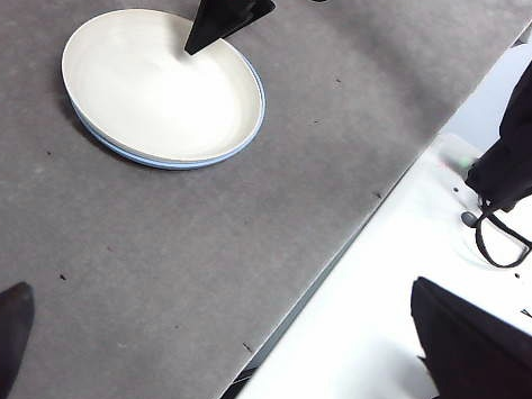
1. Does the white plate have a width larger than 29 centimetres? Return a boolean.
False
2. What is the distance between the camera and the white plate in cm?
52.8
